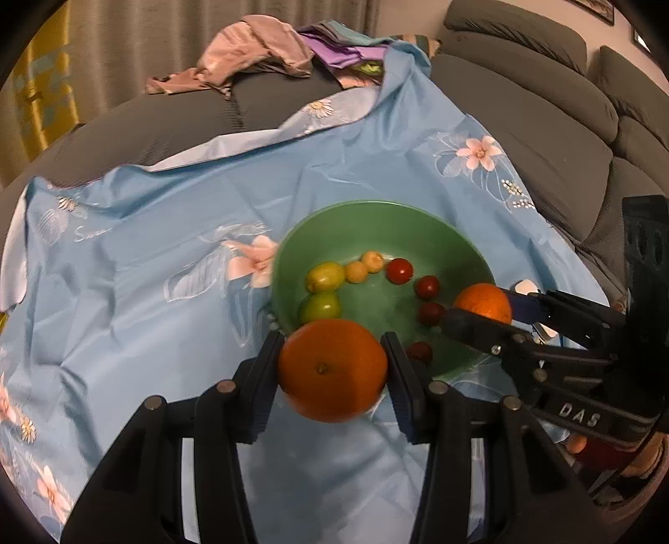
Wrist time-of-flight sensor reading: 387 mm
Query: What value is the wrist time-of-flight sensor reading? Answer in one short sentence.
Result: The wrist time-of-flight sensor reads 387 mm.
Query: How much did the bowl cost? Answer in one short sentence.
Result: I can't tell the bowl's price from the photo.
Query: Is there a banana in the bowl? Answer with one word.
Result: No
Query: Check if the orange at <332, 370> is closer to camera than the blue cloth at <167, 293>.
Result: Yes
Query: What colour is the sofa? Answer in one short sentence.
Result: The sofa is dark grey.
